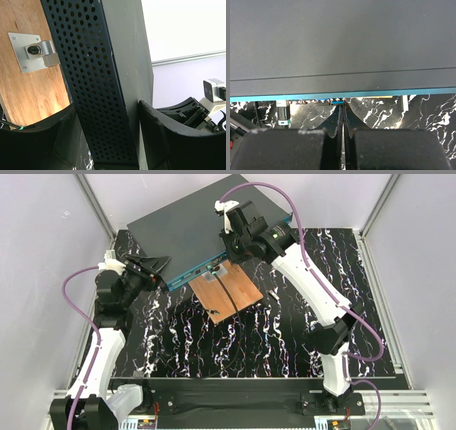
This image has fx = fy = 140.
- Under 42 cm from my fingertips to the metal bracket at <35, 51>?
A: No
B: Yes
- B
